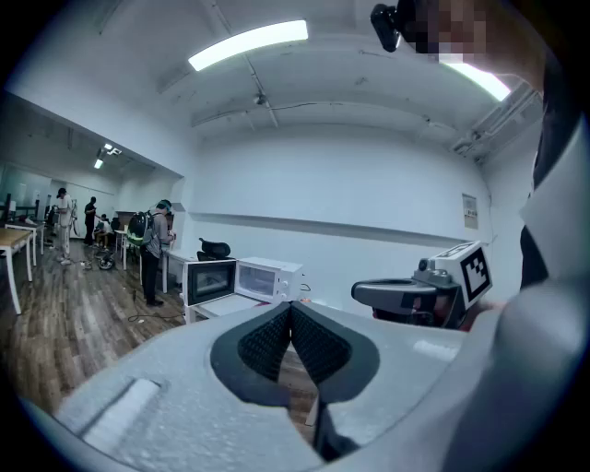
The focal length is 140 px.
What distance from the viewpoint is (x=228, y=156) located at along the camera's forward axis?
231.0cm

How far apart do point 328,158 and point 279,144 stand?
0.86m

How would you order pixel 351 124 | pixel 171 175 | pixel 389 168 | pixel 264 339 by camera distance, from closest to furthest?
pixel 264 339 → pixel 389 168 → pixel 351 124 → pixel 171 175

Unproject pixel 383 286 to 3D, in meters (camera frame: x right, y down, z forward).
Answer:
(0.112, 0.064, 0.149)

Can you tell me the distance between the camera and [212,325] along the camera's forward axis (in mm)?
61

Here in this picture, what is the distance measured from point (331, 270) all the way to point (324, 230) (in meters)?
0.58

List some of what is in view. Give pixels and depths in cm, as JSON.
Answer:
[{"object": "microwave", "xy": [263, 277], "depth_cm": 116.6}]

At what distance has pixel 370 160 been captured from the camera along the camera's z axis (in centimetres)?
175.1

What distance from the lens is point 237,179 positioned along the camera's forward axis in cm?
220.3

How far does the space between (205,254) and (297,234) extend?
123.1 cm

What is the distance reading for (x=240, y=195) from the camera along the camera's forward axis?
84.88 inches

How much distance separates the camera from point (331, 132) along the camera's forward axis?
1.92m

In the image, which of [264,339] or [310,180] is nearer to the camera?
[264,339]

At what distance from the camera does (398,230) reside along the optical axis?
1.63 meters

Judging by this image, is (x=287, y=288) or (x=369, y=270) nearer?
(x=287, y=288)

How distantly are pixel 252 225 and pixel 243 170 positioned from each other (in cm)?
97.4

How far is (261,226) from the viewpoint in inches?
85.33

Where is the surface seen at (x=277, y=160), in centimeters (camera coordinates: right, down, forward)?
(-26.7, -117.6, 206.1)
